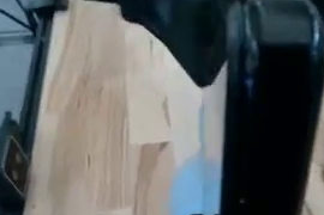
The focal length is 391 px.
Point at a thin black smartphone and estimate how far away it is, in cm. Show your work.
Position in the image: (270, 130)
Opposite edges: (222, 185), (304, 191)
Size in pixels = sqrt((304 - 222)^2 + (191 - 185)^2) = 82 px
Actual size: about 1.2 cm
Depth = focal length * actual size / size in pixels = 391 * 1.2 / 82 = 5.7 cm
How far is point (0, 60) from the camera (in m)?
1.610
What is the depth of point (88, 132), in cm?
40.1
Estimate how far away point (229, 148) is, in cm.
5.5
